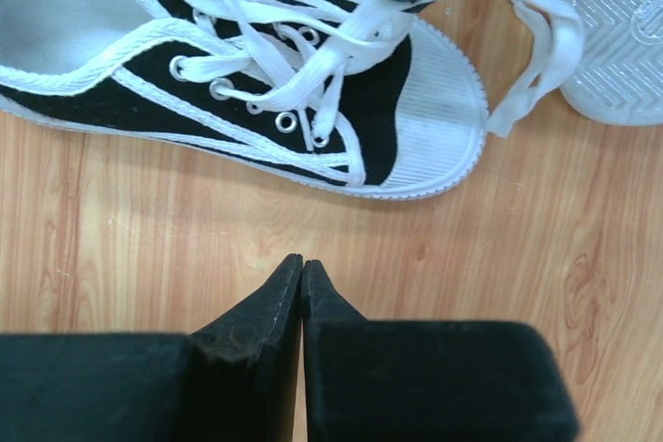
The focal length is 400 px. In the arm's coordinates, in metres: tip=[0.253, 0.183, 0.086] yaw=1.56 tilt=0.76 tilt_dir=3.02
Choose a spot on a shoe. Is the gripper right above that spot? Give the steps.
Shoe: at (640, 82)
Spot straight below the gripper: (296, 234)
Offset right in the picture ≈ 0.160 m
Offset up in the picture ≈ 0.075 m
Picture right, in the arm's axes = (cos(yaw), sin(yaw)) = (cos(1.56), sin(1.56)) = (0.011, 1.000)
Picture up, in the arm's axes = (-sin(yaw), cos(yaw)) = (-1.000, 0.011)
Move = offset right × picture right + offset up × picture up = 0.160 × (0.011, 1.000) + 0.075 × (-1.000, 0.011) = (-0.073, 0.161) m
New position = tip + move = (0.253, 0.183) + (-0.073, 0.161) = (0.180, 0.344) m
Length of the move = √((-0.073)² + 0.161²) = 0.177 m
Lined up (within 0.02 m)? 0.177 ≥ 0.02, so no
